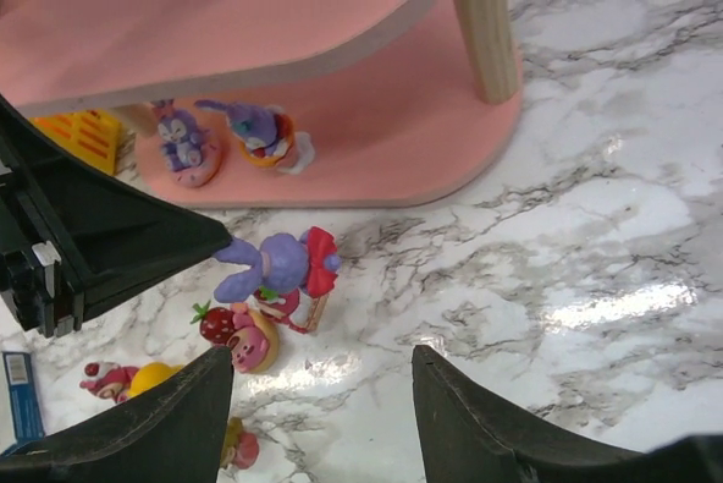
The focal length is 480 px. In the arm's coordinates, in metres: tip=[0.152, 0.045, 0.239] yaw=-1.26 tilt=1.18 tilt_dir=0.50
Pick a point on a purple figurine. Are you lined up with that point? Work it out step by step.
Purple figurine: pixel (286, 263)
Going straight down, the gripper lands at: (468, 397)
Offset right in the image ≈ -0.072 m
Offset up in the image ≈ 0.073 m
Image right, in the arm's axes = (cos(yaw), sin(yaw)) = (cos(-1.26), sin(-1.26)) = (0.306, -0.952)
Image up, in the arm's axes = (-sin(yaw), cos(yaw)) = (0.952, 0.306)
Move = offset right × image right + offset up × image up = -0.072 × (0.306, -0.952) + 0.073 × (0.952, 0.306) = (0.047, 0.091) m
New position = tip + move = (0.152, 0.045) + (0.047, 0.091) = (0.199, 0.136) m
Distance to move = √(0.047² + 0.091²) = 0.102 m
Lined up (within 0.02 m)? 0.102 ≥ 0.02, so no
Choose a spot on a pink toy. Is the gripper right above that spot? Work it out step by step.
Pink toy: pixel (108, 379)
Going straight down, the gripper lands at: (468, 397)
Offset right in the image ≈ -0.313 m
Offset up in the image ≈ 0.026 m
Image right, in the arm's axes = (cos(yaw), sin(yaw)) = (cos(-1.26), sin(-1.26)) = (0.306, -0.952)
Image up, in the arm's axes = (-sin(yaw), cos(yaw)) = (0.952, 0.306)
Move = offset right × image right + offset up × image up = -0.313 × (0.306, -0.952) + 0.026 × (0.952, 0.306) = (-0.071, 0.306) m
New position = tip + move = (0.152, 0.045) + (-0.071, 0.306) = (0.081, 0.351) m
Distance to move = √((-0.071)² + 0.306²) = 0.314 m
Lined up (within 0.02 m)? 0.314 ≥ 0.02, so no
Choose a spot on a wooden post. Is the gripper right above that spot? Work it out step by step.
Wooden post: pixel (485, 21)
Going straight down, the gripper lands at: (468, 397)
Offset right in the image ≈ 0.052 m
Offset up in the image ≈ 0.210 m
Image right, in the arm's axes = (cos(yaw), sin(yaw)) = (cos(-1.26), sin(-1.26)) = (0.306, -0.952)
Image up, in the arm's axes = (-sin(yaw), cos(yaw)) = (0.952, 0.306)
Move = offset right × image right + offset up × image up = 0.052 × (0.306, -0.952) + 0.210 × (0.952, 0.306) = (0.216, 0.015) m
New position = tip + move = (0.152, 0.045) + (0.216, 0.015) = (0.368, 0.060) m
Distance to move = √(0.216² + 0.015²) = 0.217 m
Lined up (within 0.02 m)? 0.217 ≥ 0.02, so no
